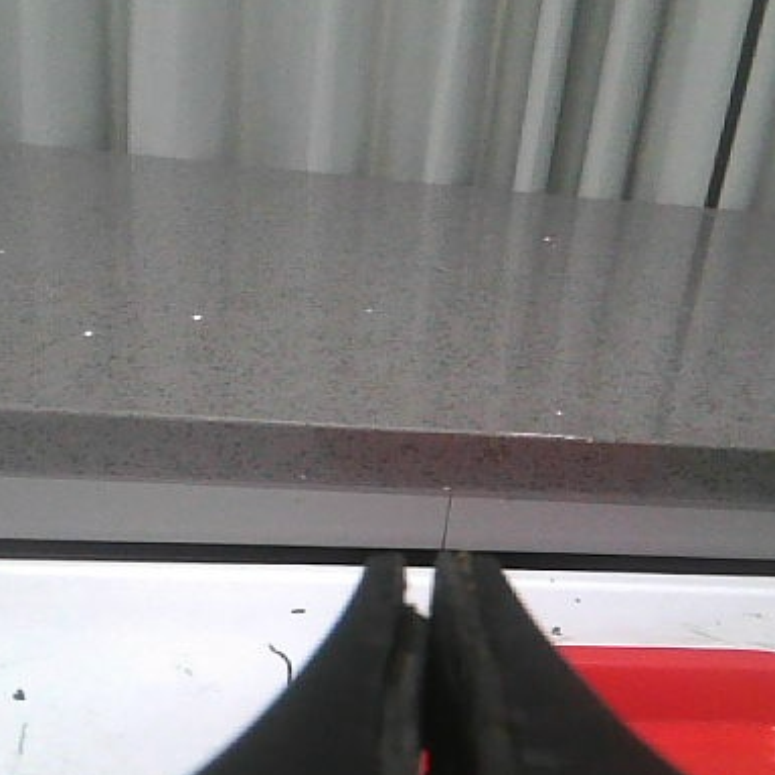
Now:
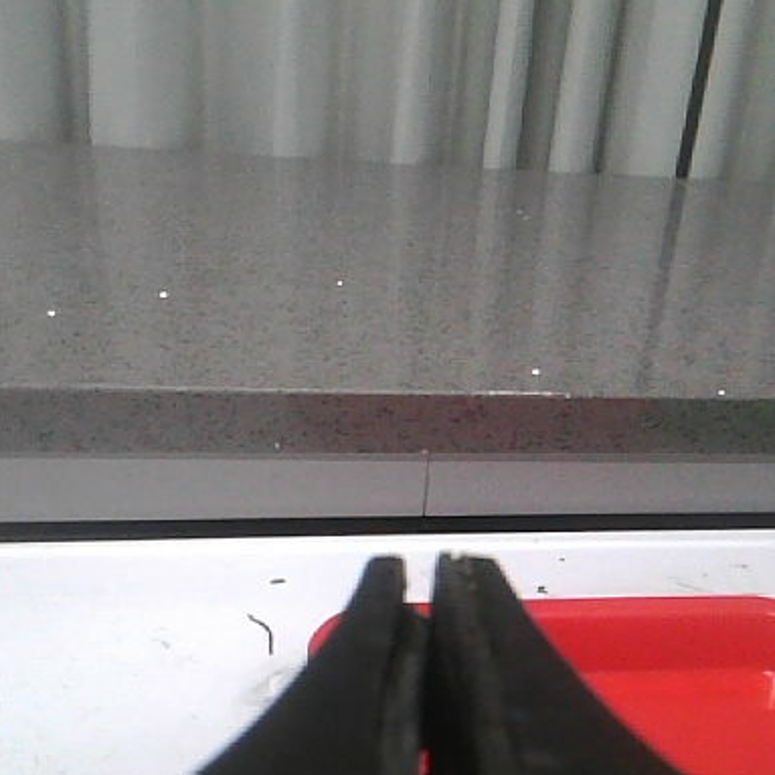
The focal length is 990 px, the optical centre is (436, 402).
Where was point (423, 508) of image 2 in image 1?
[443, 542]
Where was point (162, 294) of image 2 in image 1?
[196, 317]
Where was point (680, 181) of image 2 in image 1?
[710, 211]
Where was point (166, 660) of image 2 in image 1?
[188, 688]
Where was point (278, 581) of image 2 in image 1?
[298, 611]
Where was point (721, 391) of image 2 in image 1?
[741, 441]
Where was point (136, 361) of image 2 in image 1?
[169, 388]
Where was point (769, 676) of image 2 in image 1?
out of view
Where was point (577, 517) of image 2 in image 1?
[594, 556]
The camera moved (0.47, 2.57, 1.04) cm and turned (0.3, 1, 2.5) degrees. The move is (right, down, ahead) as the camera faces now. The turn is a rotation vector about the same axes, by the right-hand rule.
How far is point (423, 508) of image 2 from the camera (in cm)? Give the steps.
Match in image 1: (443, 542)
Lens distortion: small
With the camera's turn undone = (443, 542) rotated by (-0.3, -1, -2.5) degrees = (432, 547)
Disparity in y = 547 - 508 = 39 px
Pixels from centre = 547 - 402 = 145 px
Depth = (focal length * move down - pixels from centre * move ahead) / disparity = (990 * 2.57 - 145 * 1.04) / 39 = (2544.3 - 150.8) / 39 = 2393.5 / 39 = 61.4 cm
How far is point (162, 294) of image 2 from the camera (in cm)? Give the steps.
Match in image 1: (196, 317)
Lens distortion: small
With the camera's turn undone = (196, 317) rotated by (-0.3, -1, -2.5) degrees = (174, 333)
Disparity in y = 333 - 294 = 39 px
Pixels from centre = 333 - 402 = -69 px
Depth = (focal length * move down - pixels from centre * move ahead) / disparity = (990 * 2.57 - (-69) * 1.04) / 39 = (2544.3 - (-71.76)) / 39 = 2616.06 / 39 = 67.1 cm
